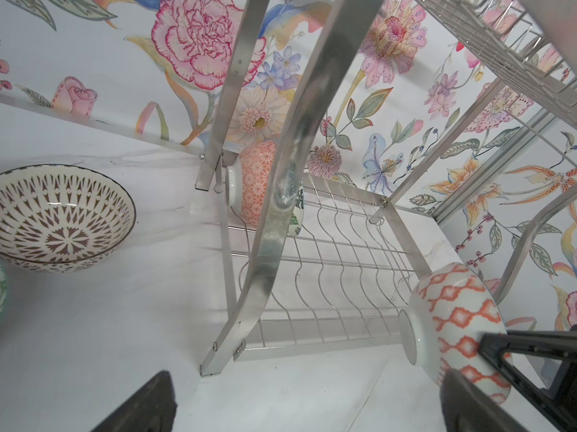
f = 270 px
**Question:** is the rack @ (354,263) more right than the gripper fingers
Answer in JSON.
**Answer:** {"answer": true}

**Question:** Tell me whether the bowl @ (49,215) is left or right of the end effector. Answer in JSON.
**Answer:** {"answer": "left"}

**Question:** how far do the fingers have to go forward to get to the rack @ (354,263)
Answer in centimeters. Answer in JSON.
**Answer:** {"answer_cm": 36}

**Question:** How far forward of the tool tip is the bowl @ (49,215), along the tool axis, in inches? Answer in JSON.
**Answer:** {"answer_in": 8}

